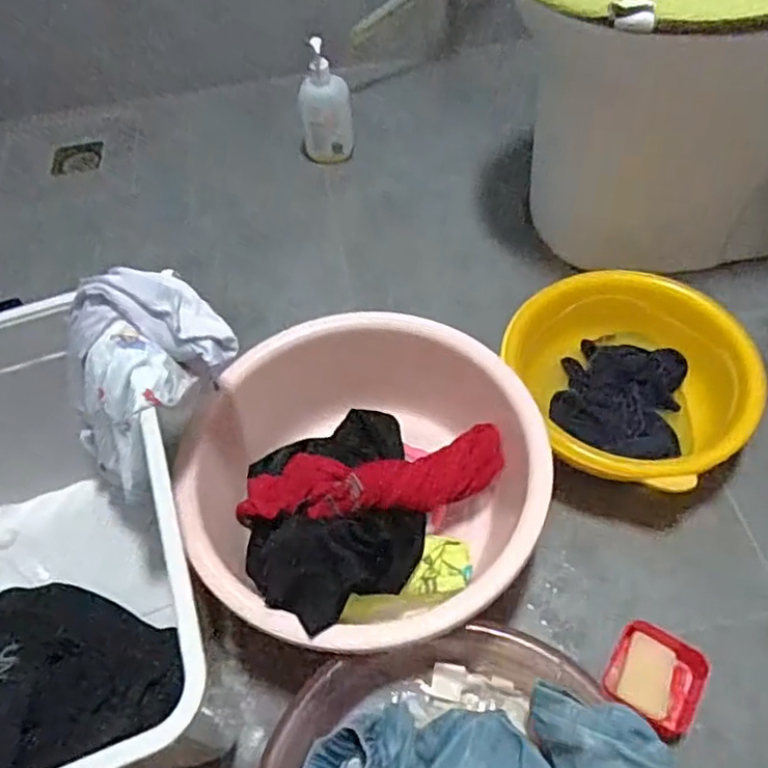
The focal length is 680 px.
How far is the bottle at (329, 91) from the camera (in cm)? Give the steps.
Edge pixels: (317, 35), (331, 163)
Real size ~ 22.8 cm
Size in the image = sqrt((331 - 317)**2 + (163 - 35)**2) = 129 px
Distance from the camera = focal length * real size / size in the image = 680 * 22.8 / 129 = 120.2 cm
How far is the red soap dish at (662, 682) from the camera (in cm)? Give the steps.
Edge pixels: (610, 657), (699, 705)
Real size ~ 10.5 cm
Size in the image = sqrt((699 - 610)**2 + (705 - 657)**2) = 101 px
Distance from the camera = focal length * real size / size in the image = 680 * 10.5 / 101 = 70.7 cm
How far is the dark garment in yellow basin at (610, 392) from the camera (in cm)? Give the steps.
Edge pixels: (549, 406), (680, 406)
Real size ~ 17.5 cm
Size in the image = 680 - 549 = 131 px
Distance from the camera = focal length * real size / size in the image = 680 * 17.5 / 131 = 90.8 cm
